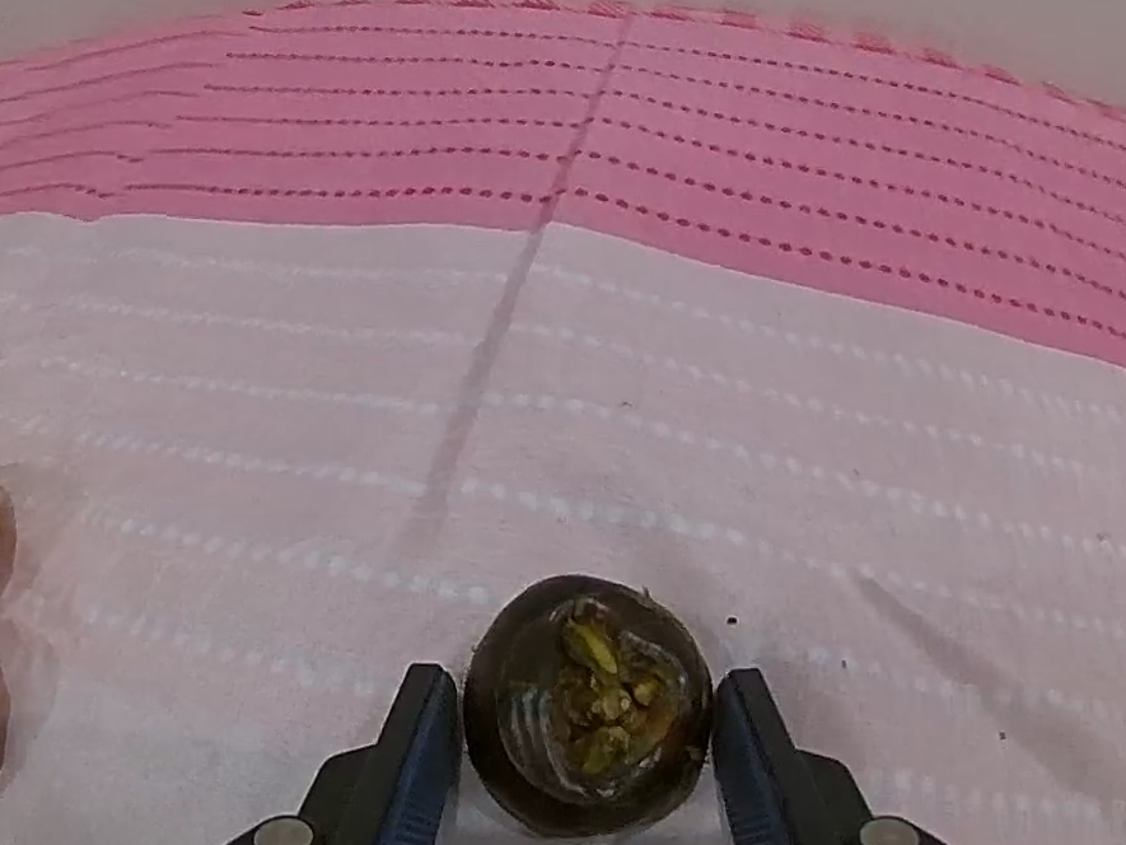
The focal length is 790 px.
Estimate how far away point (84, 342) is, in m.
0.187
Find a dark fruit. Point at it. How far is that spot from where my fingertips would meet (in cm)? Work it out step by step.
Where the fingertips would meet: at (597, 712), depth ≈ 12.9 cm
Dark fruit: at (584, 699), depth ≈ 11.3 cm
Ahead = object depth - fingertip depth = 11.3 - 12.9 = -1.6 cm
Right of the fingertips ≈ -0.2 cm
Down from the fingertips ≈ -0.7 cm
Straight-line distance = sqrt(ahead^2 + right^2 + down^2) = sqrt((-1.6)^2 + (-0.2)^2 + (-0.7)^2) = 1.8 cm
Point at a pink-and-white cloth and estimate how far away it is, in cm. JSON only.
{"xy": [1107, 486], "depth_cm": 17.0}
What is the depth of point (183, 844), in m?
0.122
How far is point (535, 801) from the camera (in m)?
0.112
